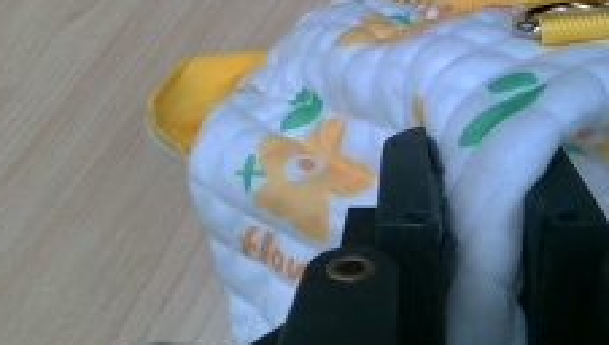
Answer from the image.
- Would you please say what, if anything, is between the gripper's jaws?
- A fold of white quilted fabric
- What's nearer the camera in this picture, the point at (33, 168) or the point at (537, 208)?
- the point at (537, 208)
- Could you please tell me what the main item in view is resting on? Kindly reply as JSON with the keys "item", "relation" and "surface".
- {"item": "white quilted fabric item with a flower print", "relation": "on", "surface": "light wood-grain surface"}
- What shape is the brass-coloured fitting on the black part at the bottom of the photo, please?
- A round ring
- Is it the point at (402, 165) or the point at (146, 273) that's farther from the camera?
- the point at (146, 273)
